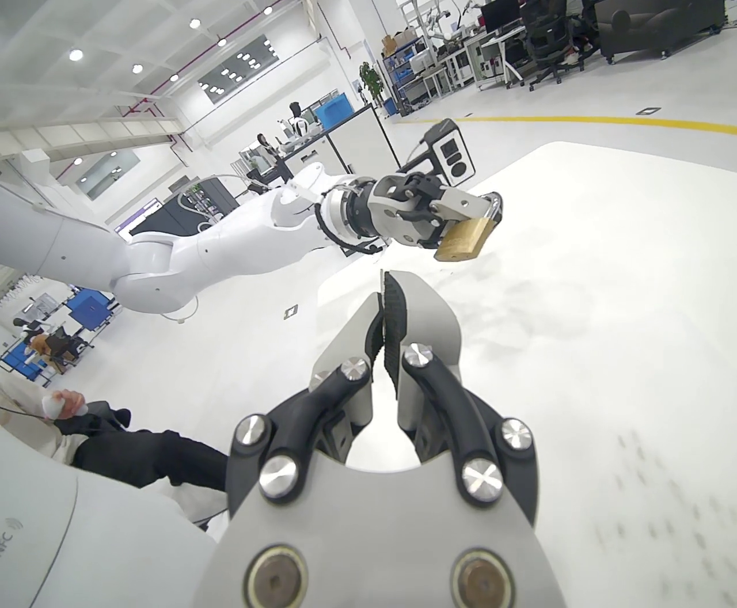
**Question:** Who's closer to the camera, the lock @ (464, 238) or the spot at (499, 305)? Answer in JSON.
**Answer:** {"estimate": "lock @ (464, 238)"}

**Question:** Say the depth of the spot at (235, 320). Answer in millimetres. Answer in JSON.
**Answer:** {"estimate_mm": 2725}

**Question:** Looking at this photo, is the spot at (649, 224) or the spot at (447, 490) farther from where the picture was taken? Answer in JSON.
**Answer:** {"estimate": "spot at (649, 224)"}

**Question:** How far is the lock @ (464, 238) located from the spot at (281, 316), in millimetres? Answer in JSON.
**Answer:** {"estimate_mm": 2283}

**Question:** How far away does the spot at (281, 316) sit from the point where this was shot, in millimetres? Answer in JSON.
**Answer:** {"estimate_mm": 2316}

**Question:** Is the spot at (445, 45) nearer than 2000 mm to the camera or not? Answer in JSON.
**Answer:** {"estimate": false}

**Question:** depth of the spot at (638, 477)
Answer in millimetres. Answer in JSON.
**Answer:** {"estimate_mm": 164}

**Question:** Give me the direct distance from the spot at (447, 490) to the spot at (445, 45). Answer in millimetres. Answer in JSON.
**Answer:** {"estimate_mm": 5946}

